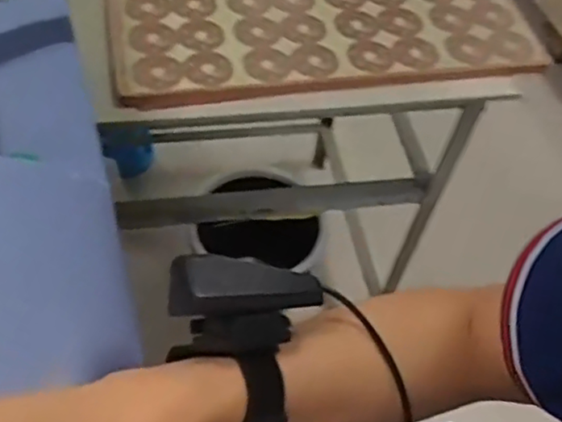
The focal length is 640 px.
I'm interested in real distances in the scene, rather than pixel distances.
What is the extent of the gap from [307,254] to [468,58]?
0.56 meters

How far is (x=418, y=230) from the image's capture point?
1084 millimetres

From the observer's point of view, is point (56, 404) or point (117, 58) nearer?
point (56, 404)

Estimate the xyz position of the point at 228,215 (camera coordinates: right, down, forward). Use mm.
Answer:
(-73, 6, 892)

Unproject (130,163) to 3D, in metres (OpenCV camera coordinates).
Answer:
(-0.346, -0.109, 1.471)

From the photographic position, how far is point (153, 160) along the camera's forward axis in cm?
146.1

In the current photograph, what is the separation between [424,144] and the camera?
0.93 metres

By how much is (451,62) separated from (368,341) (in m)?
0.53

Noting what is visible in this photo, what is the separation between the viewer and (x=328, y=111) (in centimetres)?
74.2

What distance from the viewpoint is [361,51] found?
77.0 centimetres

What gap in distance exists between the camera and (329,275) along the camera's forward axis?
1.26 m

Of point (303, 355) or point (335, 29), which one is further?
point (335, 29)

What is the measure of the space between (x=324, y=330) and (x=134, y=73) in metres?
0.48

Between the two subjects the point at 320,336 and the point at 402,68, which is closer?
the point at 320,336

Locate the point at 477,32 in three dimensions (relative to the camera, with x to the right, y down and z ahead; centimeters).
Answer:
(24.7, -22.4, 82.1)

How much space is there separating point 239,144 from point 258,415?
3.796 ft

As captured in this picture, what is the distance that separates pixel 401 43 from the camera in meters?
0.78

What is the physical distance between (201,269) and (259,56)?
50.4cm

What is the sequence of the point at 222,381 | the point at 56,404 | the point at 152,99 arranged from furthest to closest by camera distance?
1. the point at 152,99
2. the point at 222,381
3. the point at 56,404

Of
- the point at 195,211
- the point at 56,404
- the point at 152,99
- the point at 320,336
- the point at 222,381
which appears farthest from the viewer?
the point at 195,211

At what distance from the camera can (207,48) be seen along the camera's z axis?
29.55 inches

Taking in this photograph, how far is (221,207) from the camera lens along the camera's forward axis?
88.7cm
